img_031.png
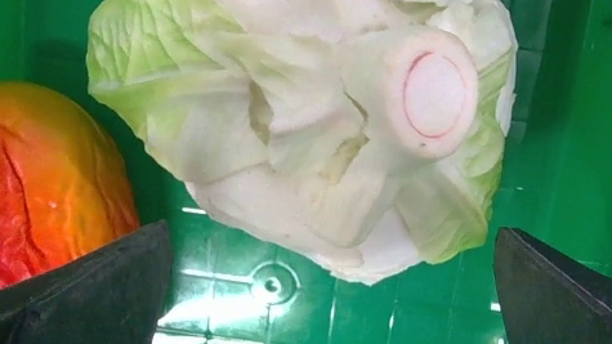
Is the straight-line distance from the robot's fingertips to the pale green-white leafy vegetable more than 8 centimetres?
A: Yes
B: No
B: No
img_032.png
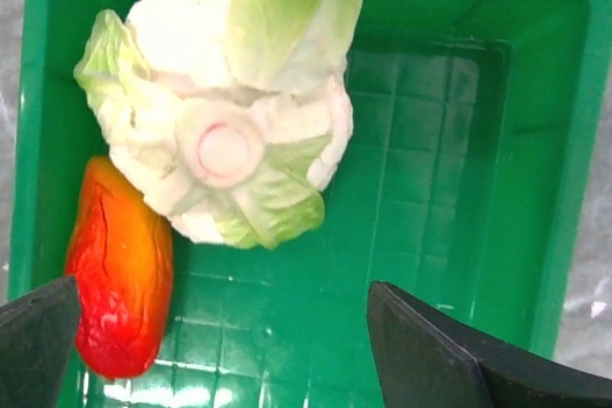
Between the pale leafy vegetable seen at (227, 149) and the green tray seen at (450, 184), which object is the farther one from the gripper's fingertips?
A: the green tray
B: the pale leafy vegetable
A: the green tray
